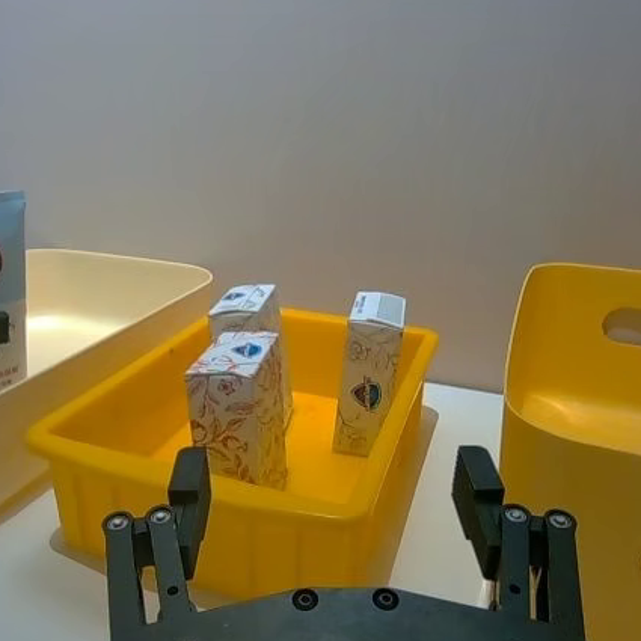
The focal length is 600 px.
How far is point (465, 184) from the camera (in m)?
0.467
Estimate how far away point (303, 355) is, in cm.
48.6
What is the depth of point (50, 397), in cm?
35.7
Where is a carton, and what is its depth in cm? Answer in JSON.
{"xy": [376, 323], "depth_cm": 37.0}
